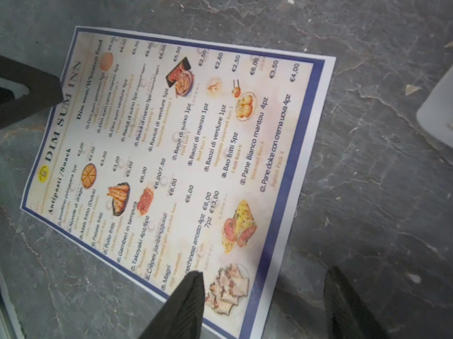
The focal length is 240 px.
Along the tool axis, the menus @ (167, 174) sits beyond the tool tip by 6.4 centimeters.
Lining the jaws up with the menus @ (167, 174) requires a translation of 5.9 centimeters to the left and 1.1 centimeters up.
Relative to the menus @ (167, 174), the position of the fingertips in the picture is lower.
